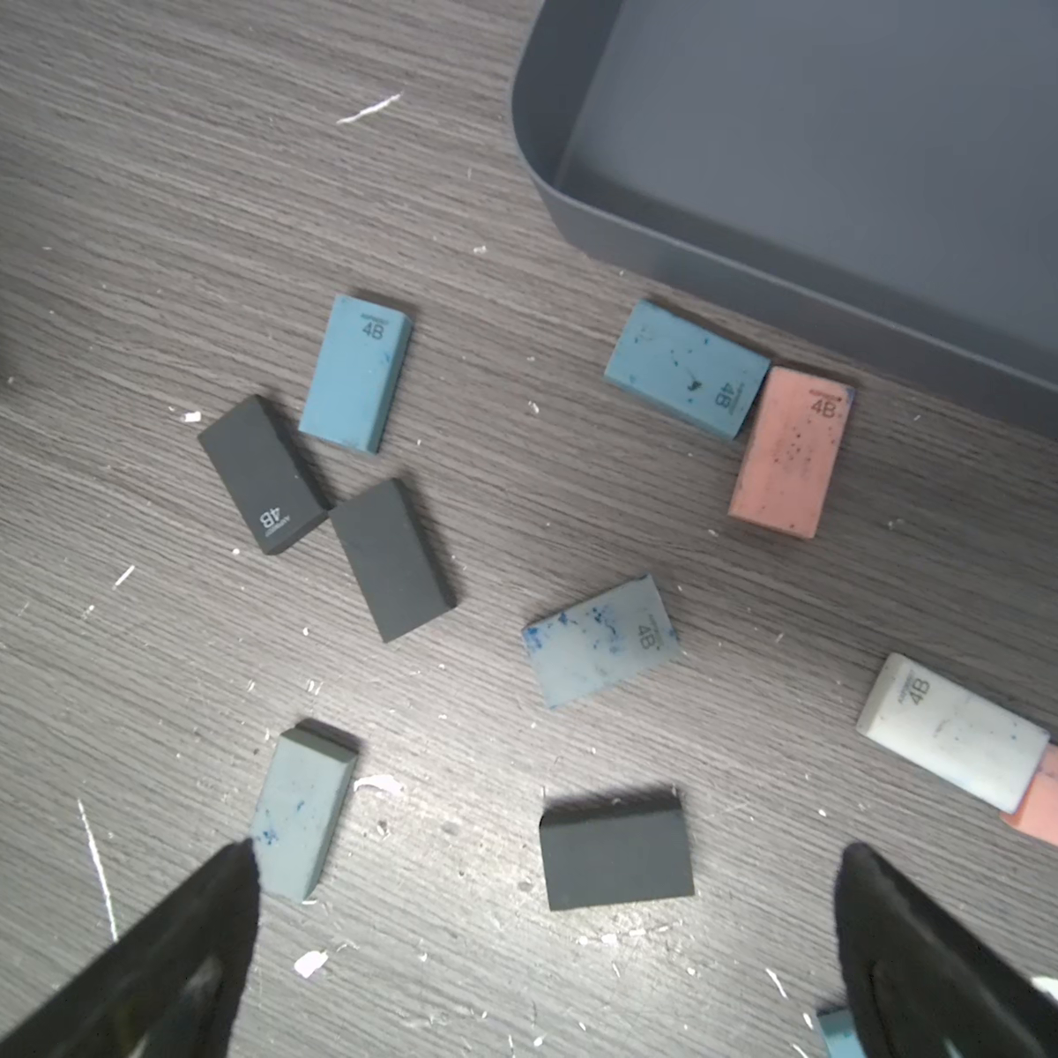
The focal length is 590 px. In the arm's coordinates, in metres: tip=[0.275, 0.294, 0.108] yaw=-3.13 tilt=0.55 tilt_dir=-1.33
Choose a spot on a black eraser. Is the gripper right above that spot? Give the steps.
Black eraser: at (615, 853)
Where the gripper would land: (606, 725)
Error right in the picture ≈ 0.004 m
Error up in the picture ≈ -0.033 m
Picture right, in the arm's axes = (cos(yaw), sin(yaw)) = (cos(-3.13), sin(-3.13)) = (-1.000, -0.012)
Picture up, in the arm's axes = (-sin(yaw), cos(yaw)) = (0.012, -1.000)
Move = error right * picture right + error up * picture up = 0.004 * (-1.000, -0.012) + (-0.033) * (0.012, -1.000) = (-0.004, 0.033) m
Goal = tip + move = (0.275, 0.294) + (-0.004, 0.033) = (0.271, 0.327) m
Distance to move = sqrt((-0.004)^2 + 0.033^2) = 0.033 m
Lined up (within 0.02 m)? 0.033 >= 0.02, so no
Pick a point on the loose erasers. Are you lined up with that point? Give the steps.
Loose erasers: at (353, 376)
Where the gripper would land: (606, 725)
Error right in the picture ≈ -0.081 m
Error up in the picture ≈ 0.104 m
Picture right, in the arm's axes = (cos(yaw), sin(yaw)) = (cos(-3.13), sin(-3.13)) = (-1.000, -0.012)
Picture up, in the arm's axes = (-sin(yaw), cos(yaw)) = (0.012, -1.000)
Move = error right * picture right + error up * picture up = -0.081 * (-1.000, -0.012) + 0.104 * (0.012, -1.000) = (0.082, -0.103) m
Goal = tip + move = (0.275, 0.294) + (0.082, -0.103) = (0.357, 0.191) m
Distance to move = sqrt(0.082^2 + (-0.103)^2) = 0.132 m
Lined up (within 0.02 m)? 0.132 >= 0.02, so no
